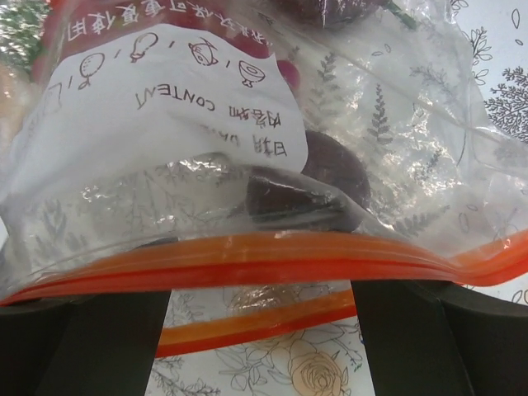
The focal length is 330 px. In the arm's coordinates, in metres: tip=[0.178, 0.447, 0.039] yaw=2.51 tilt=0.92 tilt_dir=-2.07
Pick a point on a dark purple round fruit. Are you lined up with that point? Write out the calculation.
Dark purple round fruit: pixel (316, 208)
Spot straight below the gripper: (268, 239)
Gap right in the image ≈ 0.025 m
Gap up in the image ≈ 0.016 m
Image right, in the arm's axes = (cos(yaw), sin(yaw)) = (cos(2.51), sin(2.51)) = (-0.807, 0.590)
Image up, in the arm's axes = (-sin(yaw), cos(yaw)) = (-0.590, -0.807)
Move = gap right · image right + gap up · image up = 0.025 · (-0.807, 0.590) + 0.016 · (-0.590, -0.807) = (-0.030, 0.002) m
Target = tip + move = (0.178, 0.447) + (-0.030, 0.002) = (0.148, 0.449) m
Distance to move = √((-0.030)² + 0.002²) = 0.030 m
Lined up (within 0.02 m)? 0.030 ≥ 0.02, so no
